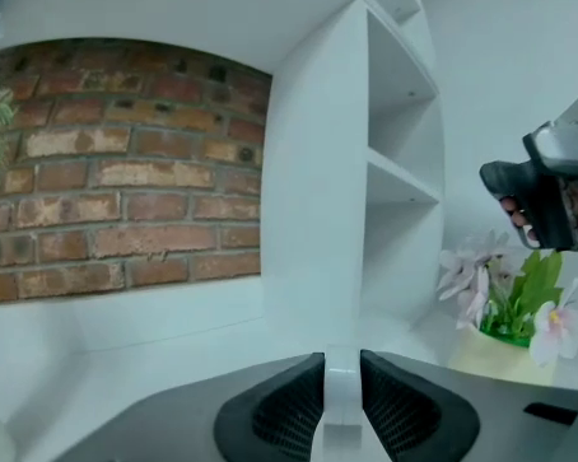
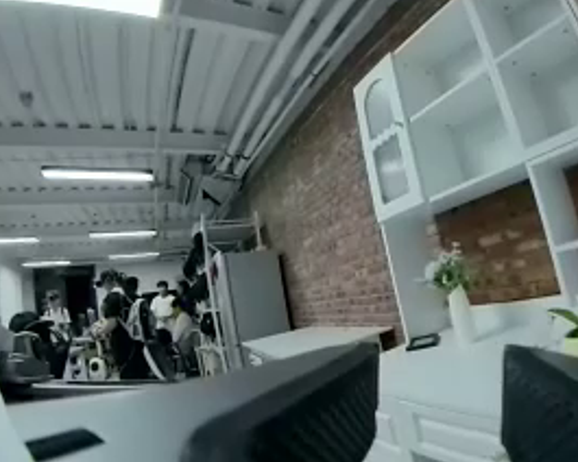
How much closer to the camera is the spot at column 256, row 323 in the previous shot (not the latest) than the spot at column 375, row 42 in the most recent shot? 1.425 metres
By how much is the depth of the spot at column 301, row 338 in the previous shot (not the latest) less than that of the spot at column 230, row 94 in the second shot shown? 2.838 metres
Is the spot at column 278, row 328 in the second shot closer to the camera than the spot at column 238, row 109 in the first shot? nope
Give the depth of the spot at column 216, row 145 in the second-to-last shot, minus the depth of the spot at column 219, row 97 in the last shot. -2.722 metres
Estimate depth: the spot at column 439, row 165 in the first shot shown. 0.307 metres
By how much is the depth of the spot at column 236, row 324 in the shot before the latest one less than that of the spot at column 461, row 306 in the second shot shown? 0.639 metres
